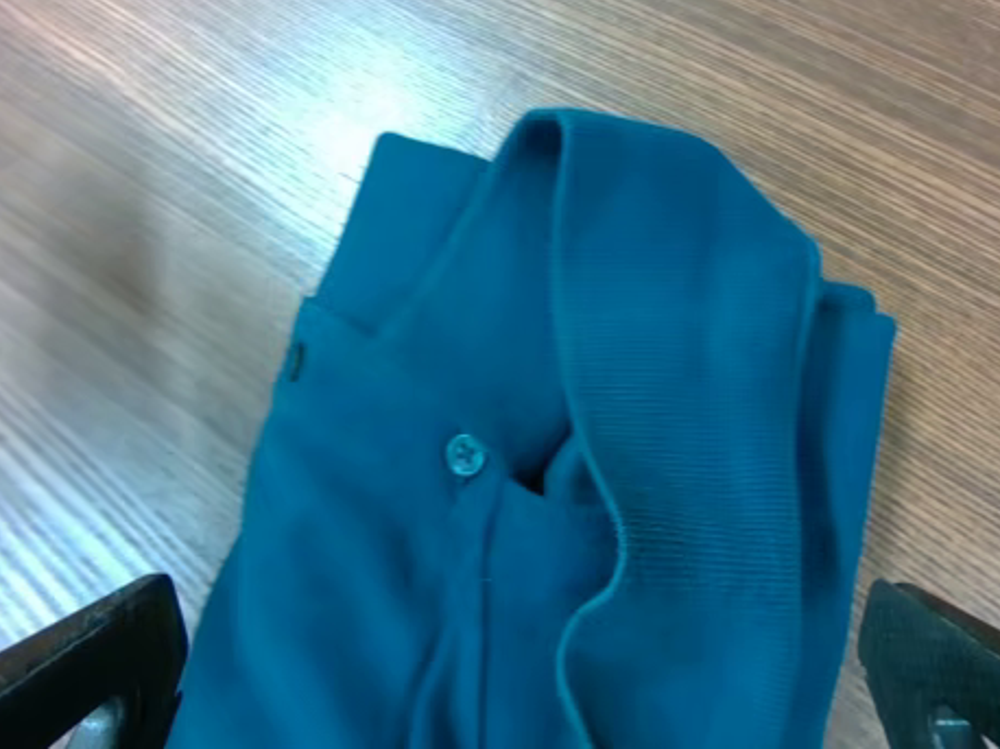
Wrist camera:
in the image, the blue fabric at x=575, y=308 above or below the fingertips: Above.
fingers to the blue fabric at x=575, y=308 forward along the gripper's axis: 3.4in.
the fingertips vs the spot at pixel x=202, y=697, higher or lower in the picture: Higher.
